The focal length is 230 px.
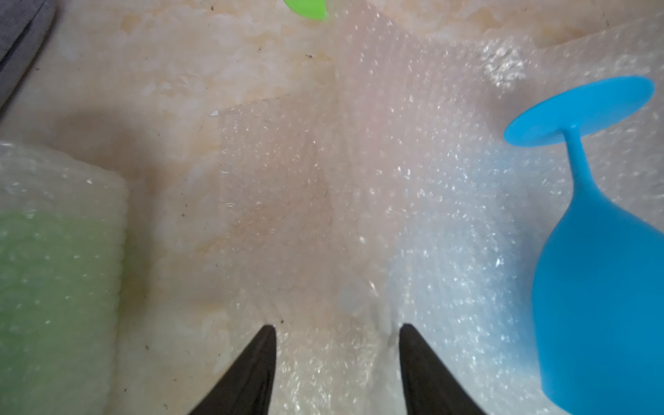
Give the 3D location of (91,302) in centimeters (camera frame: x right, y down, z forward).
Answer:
(-13.6, 5.0, 12.9)

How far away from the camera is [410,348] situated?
8.1 centimetres

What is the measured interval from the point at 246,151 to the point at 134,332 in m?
0.14

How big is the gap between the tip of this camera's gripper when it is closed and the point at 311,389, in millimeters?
101

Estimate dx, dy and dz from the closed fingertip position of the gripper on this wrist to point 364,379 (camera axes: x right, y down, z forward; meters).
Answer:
(0.020, 0.065, 0.069)

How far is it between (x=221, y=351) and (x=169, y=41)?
24.7cm

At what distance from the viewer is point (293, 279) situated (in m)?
0.18

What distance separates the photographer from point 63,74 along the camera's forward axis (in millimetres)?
191

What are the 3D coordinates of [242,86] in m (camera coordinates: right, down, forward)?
(-0.082, -0.099, 0.206)

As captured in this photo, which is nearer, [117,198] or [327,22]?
[117,198]

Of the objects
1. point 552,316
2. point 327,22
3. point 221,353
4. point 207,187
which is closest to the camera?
point 552,316

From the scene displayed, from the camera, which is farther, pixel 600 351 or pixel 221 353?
pixel 221 353

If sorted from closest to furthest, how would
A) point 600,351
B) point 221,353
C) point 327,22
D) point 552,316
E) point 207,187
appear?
point 600,351 < point 552,316 < point 221,353 < point 207,187 < point 327,22

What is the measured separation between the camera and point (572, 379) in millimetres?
126

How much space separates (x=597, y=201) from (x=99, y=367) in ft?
1.03

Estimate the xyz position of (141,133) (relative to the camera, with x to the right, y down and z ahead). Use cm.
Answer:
(-15.7, -5.5, 18.9)

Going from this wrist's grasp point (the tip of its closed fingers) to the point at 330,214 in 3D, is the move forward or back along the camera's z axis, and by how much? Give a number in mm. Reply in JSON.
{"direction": "forward", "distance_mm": 94}

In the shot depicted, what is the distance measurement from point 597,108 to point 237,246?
0.25 m

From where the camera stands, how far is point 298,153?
19.7cm

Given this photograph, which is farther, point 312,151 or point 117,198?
point 312,151

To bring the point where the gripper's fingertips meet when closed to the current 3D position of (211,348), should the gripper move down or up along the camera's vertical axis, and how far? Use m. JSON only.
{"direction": "down", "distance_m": 0.044}

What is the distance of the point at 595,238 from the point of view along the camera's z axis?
0.434ft

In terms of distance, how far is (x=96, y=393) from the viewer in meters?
0.14

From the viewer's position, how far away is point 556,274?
141 mm

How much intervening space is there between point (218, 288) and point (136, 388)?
0.07 metres

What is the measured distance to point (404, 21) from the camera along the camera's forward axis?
0.783 ft

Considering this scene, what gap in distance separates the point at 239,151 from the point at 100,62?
0.14 m
